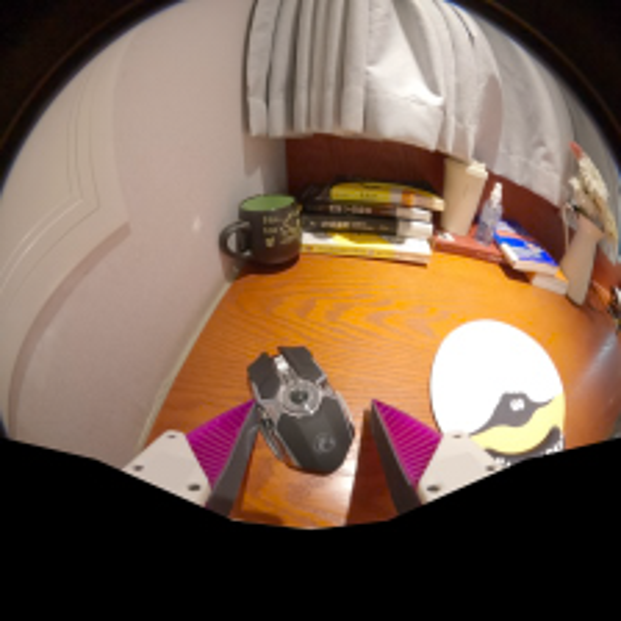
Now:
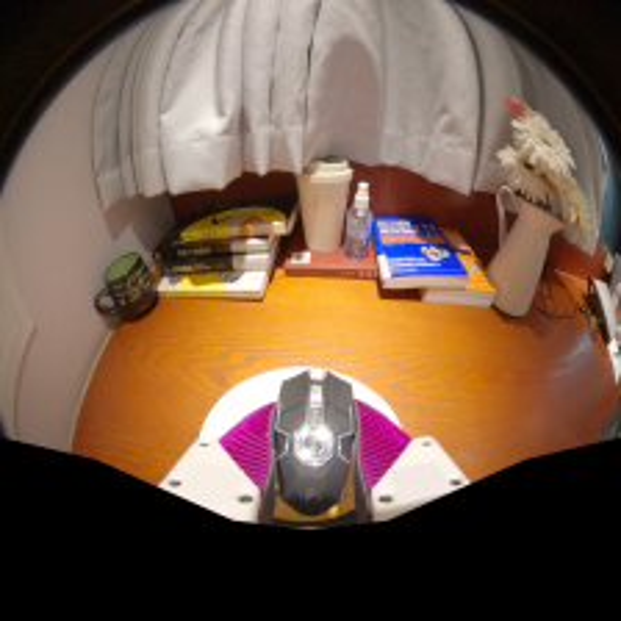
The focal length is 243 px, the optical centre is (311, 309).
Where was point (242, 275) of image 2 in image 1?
[406, 241]
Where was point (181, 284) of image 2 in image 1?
[334, 240]
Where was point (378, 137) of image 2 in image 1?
[497, 151]
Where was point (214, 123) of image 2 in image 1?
[430, 96]
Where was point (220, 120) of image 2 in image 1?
[435, 97]
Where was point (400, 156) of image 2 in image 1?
[505, 169]
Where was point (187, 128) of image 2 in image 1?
[403, 89]
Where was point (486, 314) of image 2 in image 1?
[563, 299]
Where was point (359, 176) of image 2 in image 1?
hidden
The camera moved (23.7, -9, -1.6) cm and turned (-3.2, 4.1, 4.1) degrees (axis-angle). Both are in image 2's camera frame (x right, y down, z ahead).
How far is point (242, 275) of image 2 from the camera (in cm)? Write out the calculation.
In image 1: (406, 241)
Lens distortion: too large to triangulate
Depth by eye ≈ 39.1 cm
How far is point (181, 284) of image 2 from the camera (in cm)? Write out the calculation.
In image 1: (334, 240)
Lens distortion: too large to triangulate
Depth by eye ≈ 39.4 cm
